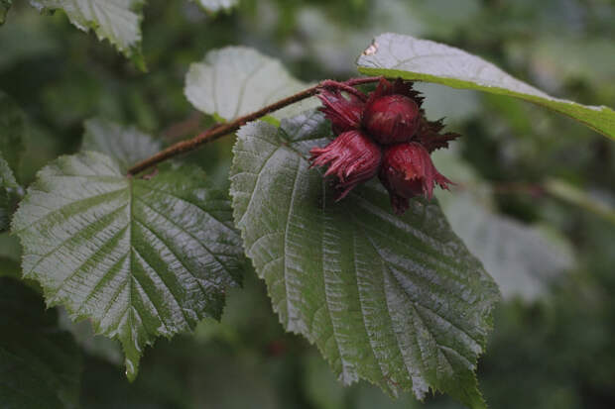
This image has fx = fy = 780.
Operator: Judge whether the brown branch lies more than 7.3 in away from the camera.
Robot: Yes.
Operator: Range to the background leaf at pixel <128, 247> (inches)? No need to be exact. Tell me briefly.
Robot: In camera coordinates, the background leaf at pixel <128, 247> has a depth of 10 in.
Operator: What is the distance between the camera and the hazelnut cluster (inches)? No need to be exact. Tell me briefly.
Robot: The depth of the hazelnut cluster is 10 in.
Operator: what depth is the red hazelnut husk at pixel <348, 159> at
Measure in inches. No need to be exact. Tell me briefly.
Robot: The red hazelnut husk at pixel <348, 159> lies at roughly 9 in from the camera.
